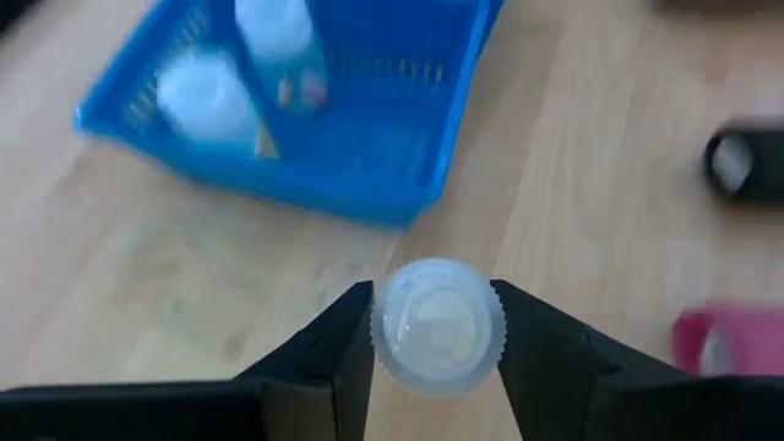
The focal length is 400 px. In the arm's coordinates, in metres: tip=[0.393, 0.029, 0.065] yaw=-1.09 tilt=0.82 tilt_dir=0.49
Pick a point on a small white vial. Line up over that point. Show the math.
Small white vial: at (437, 327)
Where the gripper would land: (431, 293)
Gap right in the image ~ 0.000 m
Gap up in the image ~ -0.013 m
Image right, in the arm's axes = (cos(yaw), sin(yaw)) = (cos(-1.09), sin(-1.09)) = (0.462, -0.887)
Image up, in the arm's axes = (-sin(yaw), cos(yaw)) = (0.887, 0.462)
Move = gap right * image right + gap up * image up = 0.000 * (0.462, -0.887) + (-0.013) * (0.887, 0.462) = (-0.012, -0.006) m
New position = tip + move = (0.393, 0.029) + (-0.012, -0.006) = (0.381, 0.023) m
Distance to move = sqrt((-0.012)**2 + (-0.006)**2) = 0.013 m
Lined up to begin with (within 0.02 m)? 0.013 < 0.02, so yes
